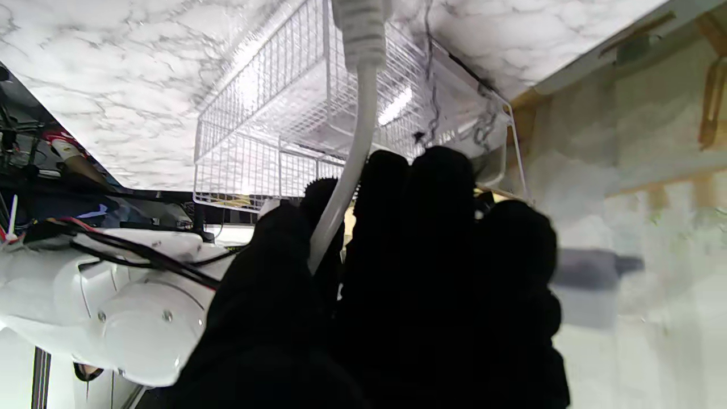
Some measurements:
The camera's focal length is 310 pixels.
Prompt: Which object has the greater depth, pixel (183, 175) or pixel (691, 197)?
Response: pixel (183, 175)

Prompt: Give the 3D distance separating pixel (656, 301) and pixel (691, 197).
Response: 6.6 inches

Prompt: Has pixel (579, 364) got more than 10 inches of space between it and the camera? (Y/N)
Response: Y

Prompt: does pixel (656, 301) sit further than 40 inches away from the lens
(Y/N)
Response: N

Prompt: Please tell me the depth of pixel (103, 53) as seen from the camera.
Response: 14.6 inches

Prompt: Camera distance of pixel (65, 167)?
Response: 78.6 inches

Prompt: How far away from the viewer does pixel (118, 178) sit?
Response: 30.9 inches

Prompt: Any idea how far pixel (65, 167) is from pixel (103, 53)?
Response: 89.8 inches

